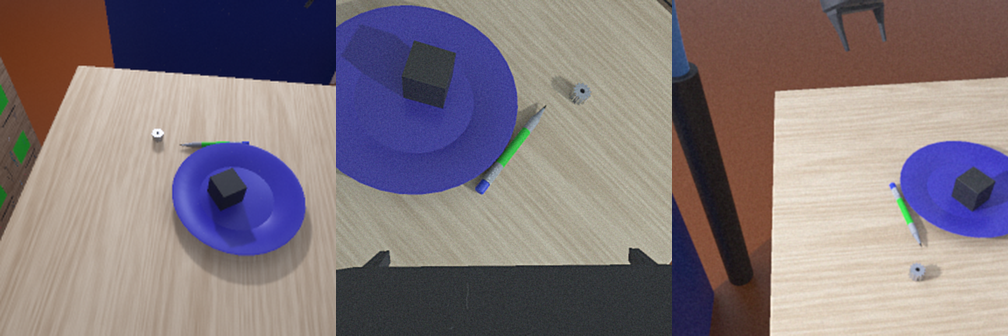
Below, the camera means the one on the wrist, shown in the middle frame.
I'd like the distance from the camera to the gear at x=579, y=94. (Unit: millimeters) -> About 412 mm
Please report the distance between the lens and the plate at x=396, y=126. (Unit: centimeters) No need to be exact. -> About 36 cm
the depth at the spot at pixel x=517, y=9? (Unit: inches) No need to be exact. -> About 18 in
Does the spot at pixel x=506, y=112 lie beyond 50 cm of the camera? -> No
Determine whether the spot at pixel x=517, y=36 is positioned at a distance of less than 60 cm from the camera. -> Yes
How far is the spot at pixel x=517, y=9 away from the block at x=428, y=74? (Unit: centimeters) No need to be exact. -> About 18 cm
